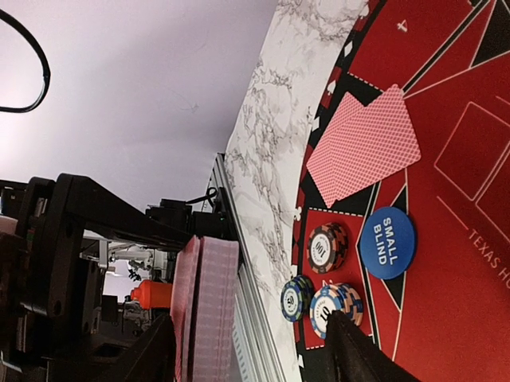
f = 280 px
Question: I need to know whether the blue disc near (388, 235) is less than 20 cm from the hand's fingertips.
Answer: yes

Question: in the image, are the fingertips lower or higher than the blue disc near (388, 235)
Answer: lower

